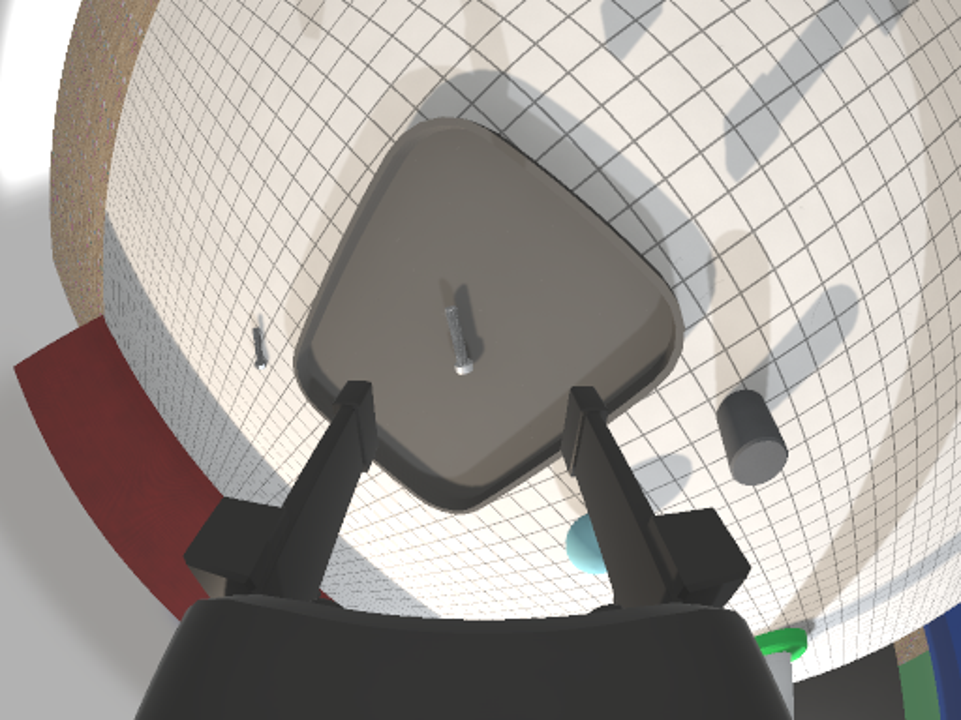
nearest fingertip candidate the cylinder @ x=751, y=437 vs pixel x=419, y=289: pixel x=419, y=289
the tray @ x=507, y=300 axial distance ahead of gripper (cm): 6.6
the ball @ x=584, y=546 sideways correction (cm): 6.3 right
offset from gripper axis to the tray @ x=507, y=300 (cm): 1.7 right; 2.3 up
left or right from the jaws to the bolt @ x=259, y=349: left
